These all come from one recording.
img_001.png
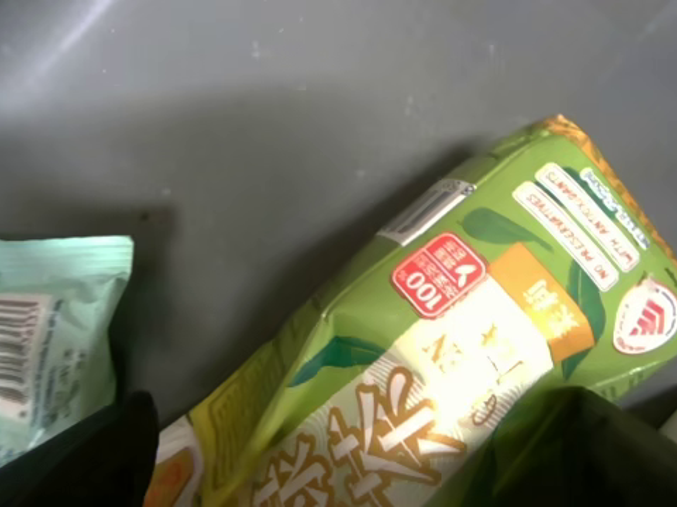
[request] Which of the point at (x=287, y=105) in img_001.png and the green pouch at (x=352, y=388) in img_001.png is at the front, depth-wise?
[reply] Looking at the point at (x=287, y=105) in img_001.png and the green pouch at (x=352, y=388) in img_001.png, the camera sits closer to the green pouch at (x=352, y=388) in img_001.png.
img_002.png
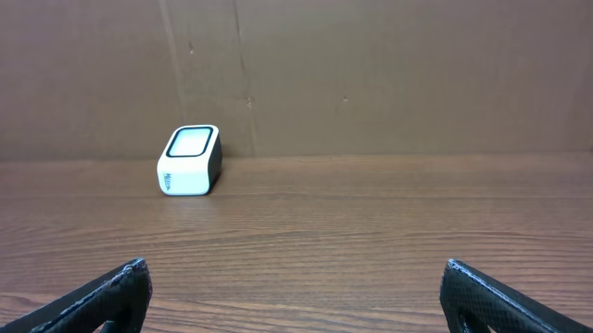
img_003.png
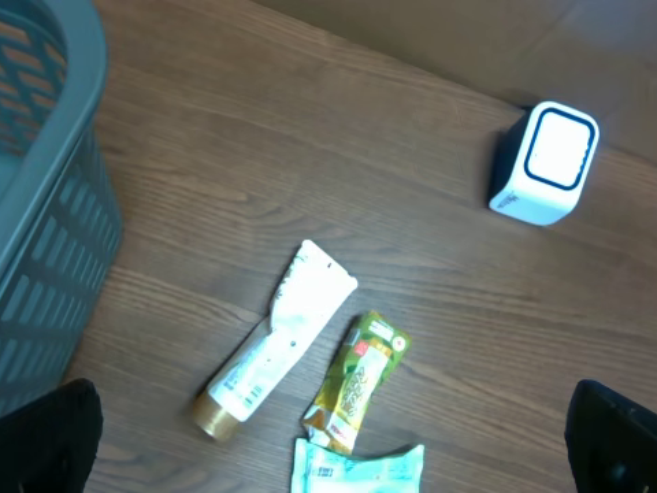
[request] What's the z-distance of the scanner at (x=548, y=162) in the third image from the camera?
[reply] The estimated depth of the scanner at (x=548, y=162) in the third image from the camera is 51.1 cm.
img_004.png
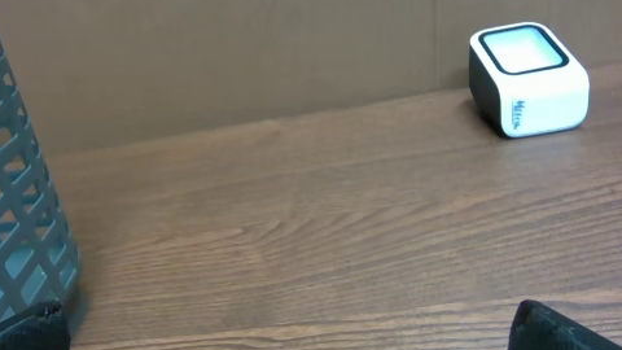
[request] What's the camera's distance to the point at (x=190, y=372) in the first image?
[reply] The estimated depth of the point at (x=190, y=372) in the first image from the camera is 12.9 cm.
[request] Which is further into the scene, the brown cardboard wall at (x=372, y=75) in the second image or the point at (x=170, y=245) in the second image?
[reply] Of the brown cardboard wall at (x=372, y=75) in the second image and the point at (x=170, y=245) in the second image, the more distant from the viewpoint is the brown cardboard wall at (x=372, y=75) in the second image.
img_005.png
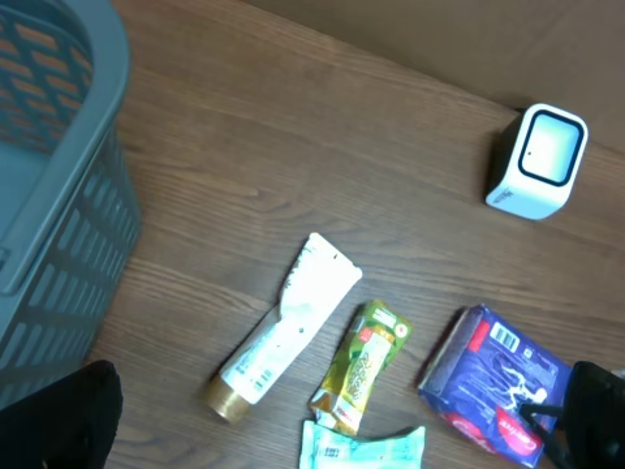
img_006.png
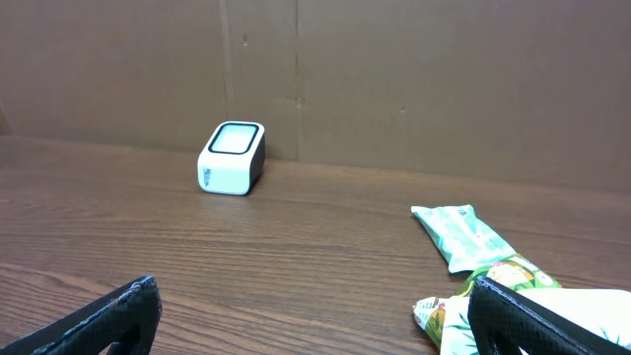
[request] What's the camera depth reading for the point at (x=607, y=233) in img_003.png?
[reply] Relative to the camera, the point at (x=607, y=233) in img_003.png sits at a depth of 58.8 cm.
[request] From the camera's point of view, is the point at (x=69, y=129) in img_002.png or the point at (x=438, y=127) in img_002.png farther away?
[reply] Between the point at (x=69, y=129) in img_002.png and the point at (x=438, y=127) in img_002.png, the one that lies farther from the camera is the point at (x=69, y=129) in img_002.png.
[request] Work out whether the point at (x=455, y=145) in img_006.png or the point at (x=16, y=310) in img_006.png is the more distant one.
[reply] Ranking the point at (x=455, y=145) in img_006.png and the point at (x=16, y=310) in img_006.png by depth, the farther comes out as the point at (x=455, y=145) in img_006.png.
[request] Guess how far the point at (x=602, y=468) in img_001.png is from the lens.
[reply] From the lens, the point at (x=602, y=468) in img_001.png is about 7.1 cm away.
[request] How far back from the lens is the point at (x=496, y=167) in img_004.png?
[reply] The camera's distance to the point at (x=496, y=167) in img_004.png comes out to 42.5 cm.
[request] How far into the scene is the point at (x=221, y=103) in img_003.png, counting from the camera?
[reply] The distance between the lens and the point at (x=221, y=103) in img_003.png is 52.5 cm.
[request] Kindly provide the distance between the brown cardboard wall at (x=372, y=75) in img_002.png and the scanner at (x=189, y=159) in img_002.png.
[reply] The 3D distance between the brown cardboard wall at (x=372, y=75) in img_002.png and the scanner at (x=189, y=159) in img_002.png comes to 35.9 cm.
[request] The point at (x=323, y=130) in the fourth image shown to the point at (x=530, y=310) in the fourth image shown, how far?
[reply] The distance of the point at (x=323, y=130) in the fourth image shown from the point at (x=530, y=310) in the fourth image shown is about 47.9 cm.
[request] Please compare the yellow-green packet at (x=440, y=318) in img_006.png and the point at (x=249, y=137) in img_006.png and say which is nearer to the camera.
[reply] Looking at the yellow-green packet at (x=440, y=318) in img_006.png and the point at (x=249, y=137) in img_006.png, what sits nearer the lens is the yellow-green packet at (x=440, y=318) in img_006.png.
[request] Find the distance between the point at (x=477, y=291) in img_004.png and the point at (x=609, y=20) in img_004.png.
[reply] The distance from the point at (x=477, y=291) in img_004.png to the point at (x=609, y=20) in img_004.png is 47.3 cm.
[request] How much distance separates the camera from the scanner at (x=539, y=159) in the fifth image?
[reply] Seen from the camera, the scanner at (x=539, y=159) in the fifth image lies at a depth of 50.3 cm.
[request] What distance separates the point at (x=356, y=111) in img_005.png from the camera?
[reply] Relative to the camera, the point at (x=356, y=111) in img_005.png sits at a depth of 56.3 cm.
